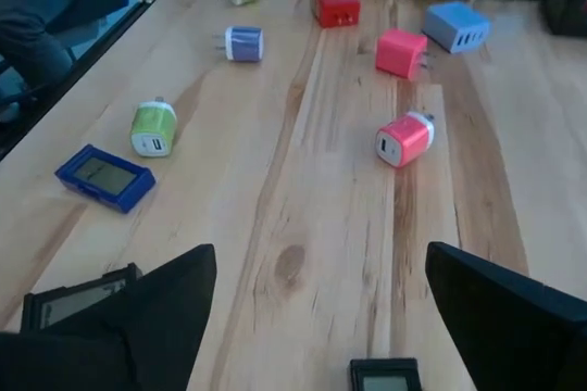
Which way should a wrist camera swing, right or left, to re-center its view from the white charger block near (456,26) to the blue display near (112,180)?
Answer:
Left.
From the camera's view, which side of the gripper is the pink charger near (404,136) on, right or left?
Answer:
Right.
Hauling the blue display over to the pink charger, which side of the blue display is the leading side, right or left?
Answer:
Right.
If the wrist camera were remounted upside down, on which side of the gripper would the white charger block near (456,26) show up in its photos, right or left?
Answer:
Left.
To drag a selection box from the center of the pink charger to the center of the small red rectangular block near (329,16) in top-origin pixel coordinates, would the y displacement be negative or positive?
Answer:
Negative.
In a camera frame with z pointing forward, is the z-offset from the blue display to the small red rectangular block near (329,16) negative or positive?
Answer:
Positive.
